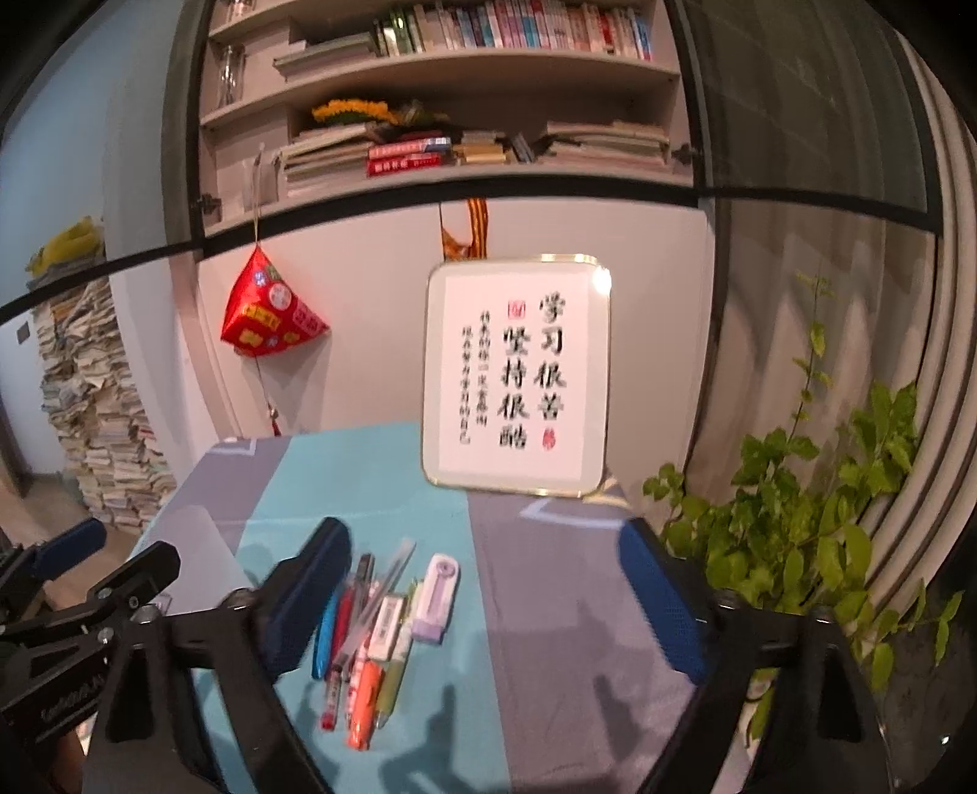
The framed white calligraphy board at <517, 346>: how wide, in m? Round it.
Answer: I'd put it at 0.19 metres.
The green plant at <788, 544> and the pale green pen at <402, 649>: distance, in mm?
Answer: Around 519 millimetres, point to point.
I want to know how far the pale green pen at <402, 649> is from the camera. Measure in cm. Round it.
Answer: 23 centimetres, roughly.
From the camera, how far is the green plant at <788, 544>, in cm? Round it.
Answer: 39 centimetres, roughly.
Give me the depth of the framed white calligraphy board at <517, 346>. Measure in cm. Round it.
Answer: Roughly 37 centimetres.
